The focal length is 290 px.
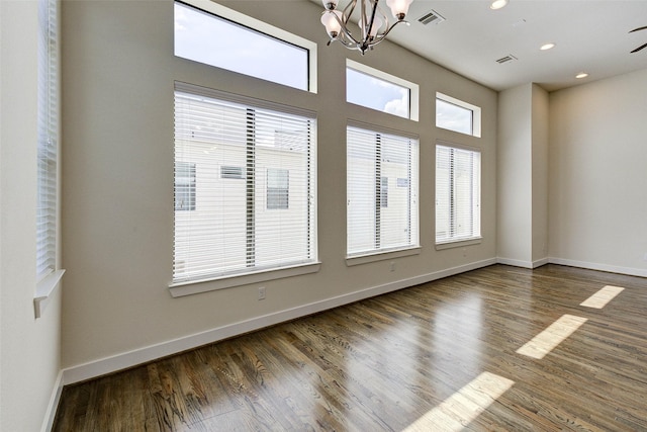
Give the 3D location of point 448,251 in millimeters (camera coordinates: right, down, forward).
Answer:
(2168, 614, 5035)

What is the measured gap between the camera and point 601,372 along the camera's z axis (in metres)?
2.18

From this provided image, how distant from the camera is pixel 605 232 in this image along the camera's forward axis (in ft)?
17.7

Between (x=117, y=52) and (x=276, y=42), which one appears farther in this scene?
(x=276, y=42)

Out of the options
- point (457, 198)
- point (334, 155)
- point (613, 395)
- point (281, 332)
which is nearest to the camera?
point (613, 395)

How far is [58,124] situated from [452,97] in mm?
5295

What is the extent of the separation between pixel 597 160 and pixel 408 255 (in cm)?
434

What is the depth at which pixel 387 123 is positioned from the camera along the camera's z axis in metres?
4.07

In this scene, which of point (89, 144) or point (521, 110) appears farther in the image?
point (521, 110)

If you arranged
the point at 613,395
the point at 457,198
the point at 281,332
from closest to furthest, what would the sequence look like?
the point at 613,395 < the point at 281,332 < the point at 457,198

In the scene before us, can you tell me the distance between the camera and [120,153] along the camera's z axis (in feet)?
7.37

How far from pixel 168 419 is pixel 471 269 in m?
5.29

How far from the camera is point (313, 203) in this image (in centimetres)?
336

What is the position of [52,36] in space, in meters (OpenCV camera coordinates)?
(-1.78, -1.17, 1.90)

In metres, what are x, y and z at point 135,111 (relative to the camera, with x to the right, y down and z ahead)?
(-1.49, -0.83, 2.30)

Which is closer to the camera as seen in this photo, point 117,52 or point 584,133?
point 117,52

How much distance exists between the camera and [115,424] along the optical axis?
67.5 inches

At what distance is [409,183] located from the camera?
14.7 feet

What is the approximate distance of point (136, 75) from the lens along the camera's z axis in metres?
2.30

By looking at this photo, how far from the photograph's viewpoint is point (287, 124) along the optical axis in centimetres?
317

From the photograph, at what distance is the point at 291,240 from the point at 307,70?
6.58 ft

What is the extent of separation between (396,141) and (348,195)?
4.23 feet

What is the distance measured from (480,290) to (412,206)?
61.2 inches
